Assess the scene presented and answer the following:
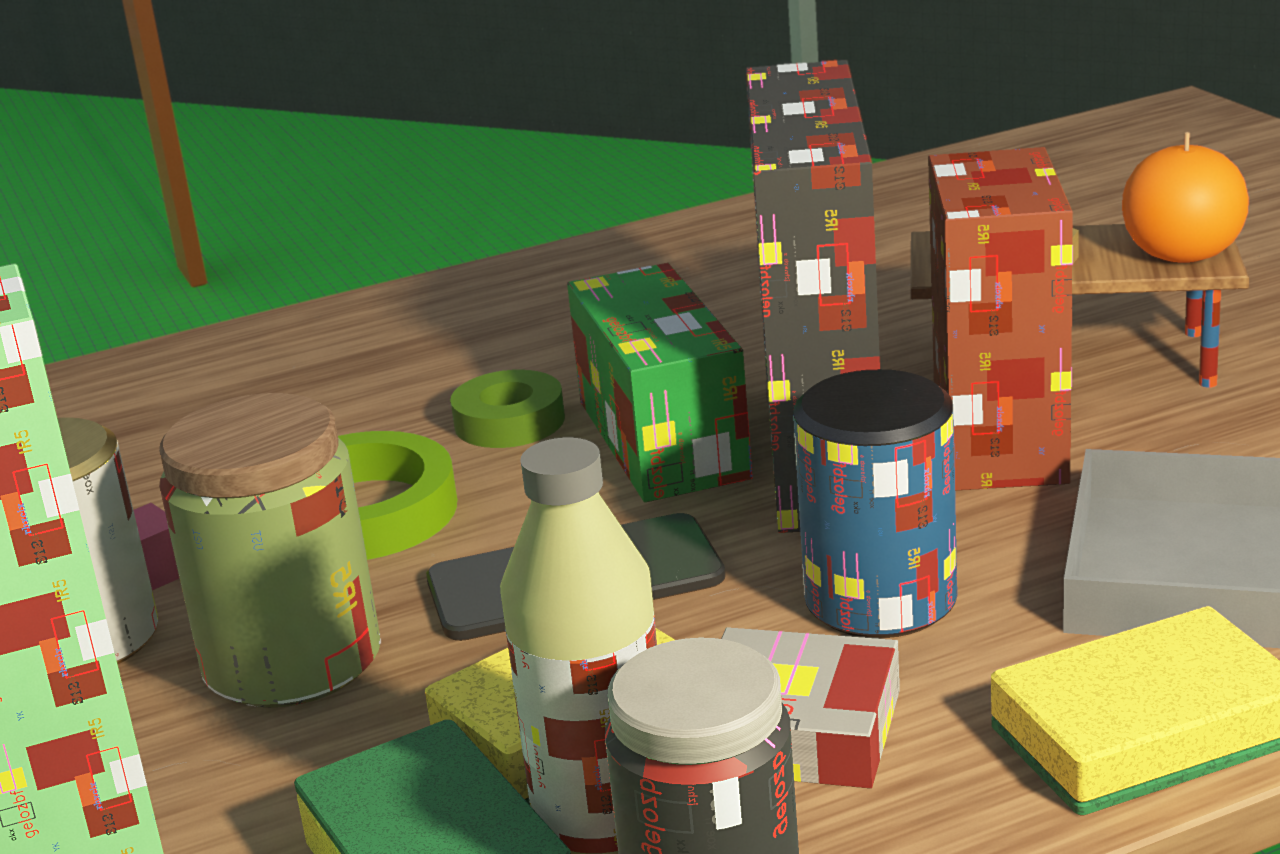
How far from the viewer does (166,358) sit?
132.8cm

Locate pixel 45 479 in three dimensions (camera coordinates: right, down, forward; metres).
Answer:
(-0.193, 0.017, 0.652)

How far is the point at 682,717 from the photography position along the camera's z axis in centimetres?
70.8

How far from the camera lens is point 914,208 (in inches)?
57.09

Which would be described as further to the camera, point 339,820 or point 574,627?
point 339,820

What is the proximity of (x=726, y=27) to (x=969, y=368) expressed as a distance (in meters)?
3.08

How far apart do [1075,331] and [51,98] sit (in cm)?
412.2

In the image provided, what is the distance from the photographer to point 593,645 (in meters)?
0.76

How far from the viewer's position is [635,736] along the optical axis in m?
0.71

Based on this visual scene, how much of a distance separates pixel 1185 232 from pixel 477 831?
55.2 cm

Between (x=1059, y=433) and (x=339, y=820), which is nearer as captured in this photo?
(x=339, y=820)

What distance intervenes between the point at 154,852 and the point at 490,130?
375.2cm

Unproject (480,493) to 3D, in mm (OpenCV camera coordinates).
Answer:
(-89, 37, 1120)

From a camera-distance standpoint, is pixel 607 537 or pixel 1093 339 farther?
pixel 1093 339

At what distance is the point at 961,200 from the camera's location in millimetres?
1026

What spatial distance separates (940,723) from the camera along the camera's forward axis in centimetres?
88.9

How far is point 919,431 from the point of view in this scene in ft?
2.98
